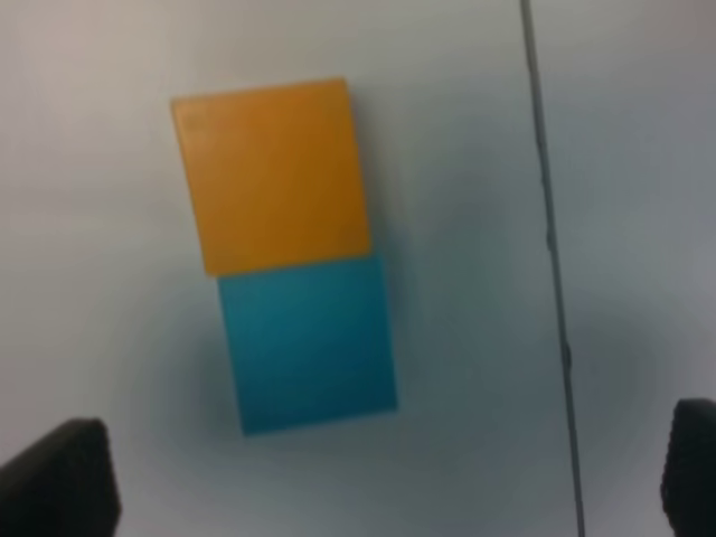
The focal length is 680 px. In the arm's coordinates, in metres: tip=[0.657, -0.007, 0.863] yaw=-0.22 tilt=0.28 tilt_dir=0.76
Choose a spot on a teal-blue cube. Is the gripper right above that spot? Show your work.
Teal-blue cube: pixel (280, 338)
Going straight down, the gripper lands at: (323, 342)
Offset right in the image ≈ -0.012 m
Offset up in the image ≈ 0.002 m
Image right, in the arm's axes = (cos(yaw), sin(yaw)) = (cos(-0.22), sin(-0.22)) = (0.976, -0.218)
Image up, in the arm's axes = (-sin(yaw), cos(yaw)) = (0.218, 0.976)
Move = offset right × image right + offset up × image up = -0.012 × (0.976, -0.218) + 0.002 × (0.218, 0.976) = (-0.011, 0.005) m
New position = tip + move = (0.657, -0.007) + (-0.011, 0.005) = (0.646, -0.002) m
Length of the move = √((-0.011)² + 0.005²) = 0.012 m
Lined up (within 0.02 m)? 0.012 < 0.02, so yes
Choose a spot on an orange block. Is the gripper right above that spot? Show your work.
Orange block: pixel (304, 179)
Going straight down, the gripper lands at: (323, 342)
Offset right in the image ≈ -0.005 m
Offset up in the image ≈ 0.043 m
Image right, in the arm's axes = (cos(yaw), sin(yaw)) = (cos(-0.22), sin(-0.22)) = (0.976, -0.218)
Image up, in the arm's axes = (-sin(yaw), cos(yaw)) = (0.218, 0.976)
Move = offset right × image right + offset up × image up = -0.005 × (0.976, -0.218) + 0.043 × (0.218, 0.976) = (0.004, 0.043) m
New position = tip + move = (0.657, -0.007) + (0.004, 0.043) = (0.661, 0.036) m
Length of the move = √(0.004² + 0.043²) = 0.043 m
Lined up (within 0.02 m)? 0.043 ≥ 0.02, so no
